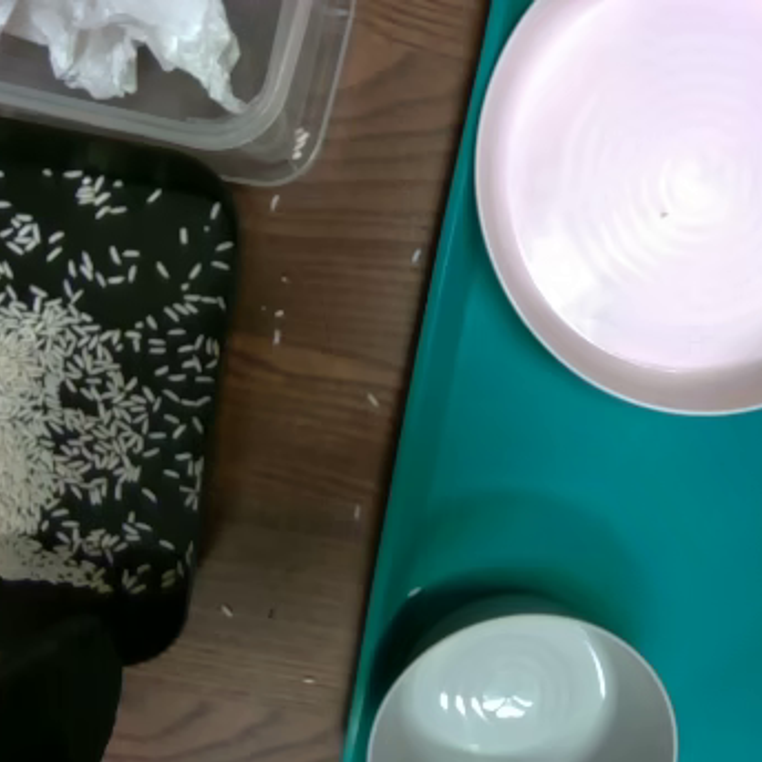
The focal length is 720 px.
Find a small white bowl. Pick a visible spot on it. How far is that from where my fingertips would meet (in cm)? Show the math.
Where the fingertips would meet: pixel (457, 656), depth ≈ 9.5 cm
Small white bowl: pixel (530, 709), depth ≈ 32.1 cm
Ahead = object depth - fingertip depth = 32.1 - 9.5 = 22.6 cm
Right of the fingertips ≈ 3.0 cm
Down from the fingertips ≈ 10.4 cm
Distance = √(ahead² + right² + down²) = √(22.6² + 3.0² + 10.4²) = 25.1 cm
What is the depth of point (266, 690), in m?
0.313
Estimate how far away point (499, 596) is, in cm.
31.3
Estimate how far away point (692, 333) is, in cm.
29.9
